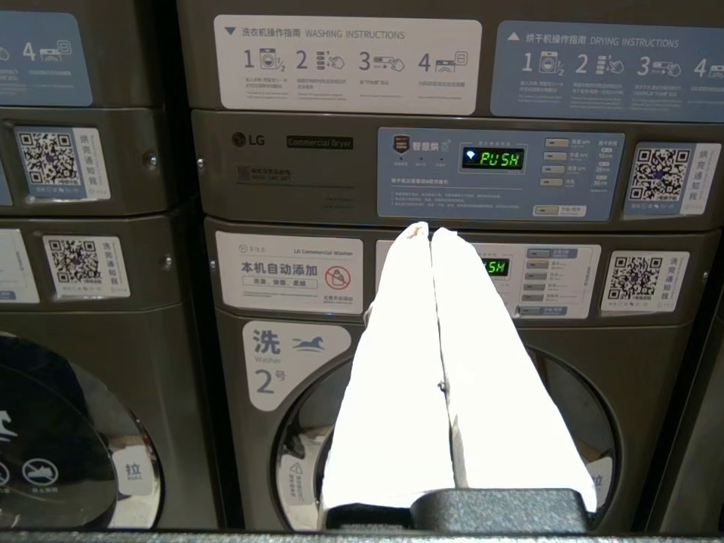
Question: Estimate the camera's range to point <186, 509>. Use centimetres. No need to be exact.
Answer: 85 centimetres

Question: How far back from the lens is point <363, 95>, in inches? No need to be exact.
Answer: 22 inches

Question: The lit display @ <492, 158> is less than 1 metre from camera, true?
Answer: Yes

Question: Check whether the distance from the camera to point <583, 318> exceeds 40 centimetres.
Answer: Yes

